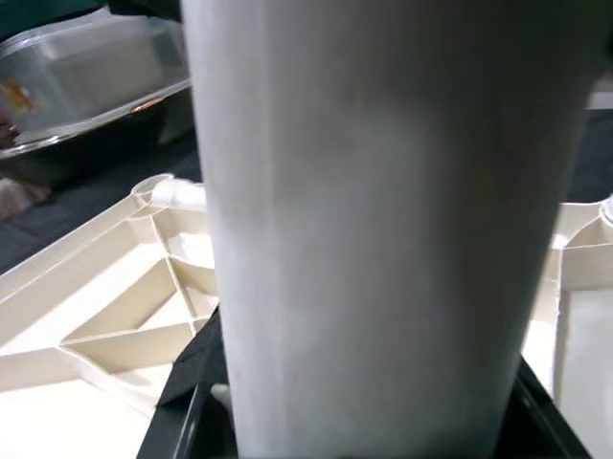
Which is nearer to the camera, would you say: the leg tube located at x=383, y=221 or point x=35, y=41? the leg tube located at x=383, y=221
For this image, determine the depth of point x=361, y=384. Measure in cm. 5.7 centimeters
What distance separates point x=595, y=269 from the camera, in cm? 21.5 centimeters
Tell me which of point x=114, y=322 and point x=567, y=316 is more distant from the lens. point x=114, y=322
